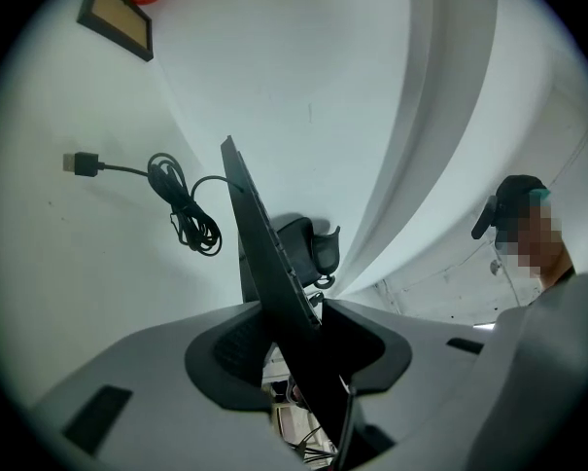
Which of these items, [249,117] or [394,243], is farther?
[394,243]

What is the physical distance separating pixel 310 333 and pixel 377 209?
846mm

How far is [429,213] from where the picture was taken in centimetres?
62.3

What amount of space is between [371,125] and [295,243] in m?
0.55

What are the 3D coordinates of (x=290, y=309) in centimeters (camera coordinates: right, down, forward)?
(-0.3, 5.2, 9.7)

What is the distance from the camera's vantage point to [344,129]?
1.141 ft

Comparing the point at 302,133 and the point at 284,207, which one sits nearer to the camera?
the point at 302,133

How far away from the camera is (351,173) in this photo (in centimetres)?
50.0

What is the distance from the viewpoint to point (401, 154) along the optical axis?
1.495ft

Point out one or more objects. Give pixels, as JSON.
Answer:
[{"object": "keyboard", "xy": [258, 226]}]

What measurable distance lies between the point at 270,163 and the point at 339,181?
0.892ft

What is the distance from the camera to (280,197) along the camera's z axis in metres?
0.52

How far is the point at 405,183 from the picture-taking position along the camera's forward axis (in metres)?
0.62

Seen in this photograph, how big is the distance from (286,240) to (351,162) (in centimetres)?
41.4

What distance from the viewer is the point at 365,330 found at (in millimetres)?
61

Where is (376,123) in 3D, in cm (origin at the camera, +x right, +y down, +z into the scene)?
(24.6, -33.9, 33.7)

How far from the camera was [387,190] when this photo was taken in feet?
2.07

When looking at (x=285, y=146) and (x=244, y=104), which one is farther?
(x=285, y=146)
